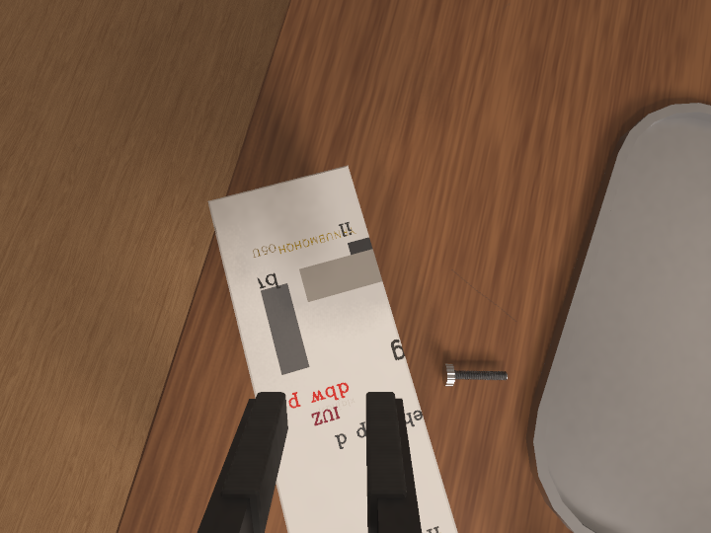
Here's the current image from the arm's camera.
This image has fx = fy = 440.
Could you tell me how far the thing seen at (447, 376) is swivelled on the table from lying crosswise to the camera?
~1°.

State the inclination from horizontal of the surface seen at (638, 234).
~0°.

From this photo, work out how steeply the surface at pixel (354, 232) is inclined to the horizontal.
~0°.

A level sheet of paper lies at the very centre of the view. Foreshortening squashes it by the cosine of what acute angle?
~10°.

